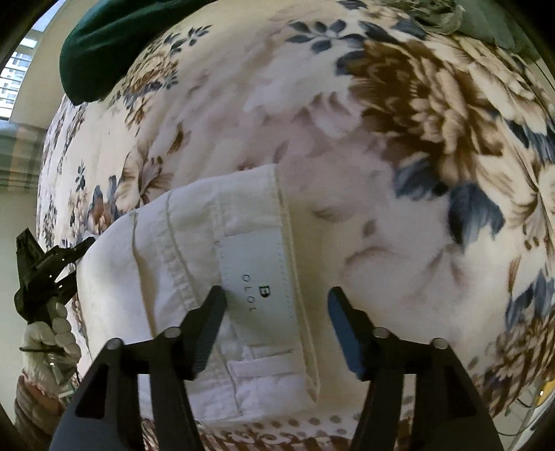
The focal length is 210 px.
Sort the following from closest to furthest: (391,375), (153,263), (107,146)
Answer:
1. (391,375)
2. (153,263)
3. (107,146)

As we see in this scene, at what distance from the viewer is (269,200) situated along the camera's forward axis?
12.0cm

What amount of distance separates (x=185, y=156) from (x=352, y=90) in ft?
0.504

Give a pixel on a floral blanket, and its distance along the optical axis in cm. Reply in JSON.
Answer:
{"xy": [347, 121], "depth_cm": 12.9}

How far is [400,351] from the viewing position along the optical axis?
60 millimetres

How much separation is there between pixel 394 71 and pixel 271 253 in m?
0.176

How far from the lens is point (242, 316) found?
11.9 centimetres

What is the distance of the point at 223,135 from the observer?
0.161m

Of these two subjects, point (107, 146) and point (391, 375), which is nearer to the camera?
point (391, 375)

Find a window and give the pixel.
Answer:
(14,76)

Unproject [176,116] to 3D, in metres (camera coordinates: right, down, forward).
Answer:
(-0.103, -0.125, 0.182)

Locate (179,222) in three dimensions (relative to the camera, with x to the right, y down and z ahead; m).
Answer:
(-0.064, -0.009, 0.135)

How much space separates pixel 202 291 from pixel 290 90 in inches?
6.54

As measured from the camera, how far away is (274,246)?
116mm

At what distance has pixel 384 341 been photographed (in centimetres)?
6.7

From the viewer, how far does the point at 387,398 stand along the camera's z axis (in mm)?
41

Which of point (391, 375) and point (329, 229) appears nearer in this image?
point (391, 375)

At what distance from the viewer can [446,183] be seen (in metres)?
0.105

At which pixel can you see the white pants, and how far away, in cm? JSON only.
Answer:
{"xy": [194, 264], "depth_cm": 13.5}

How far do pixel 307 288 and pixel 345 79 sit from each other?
6.34 inches
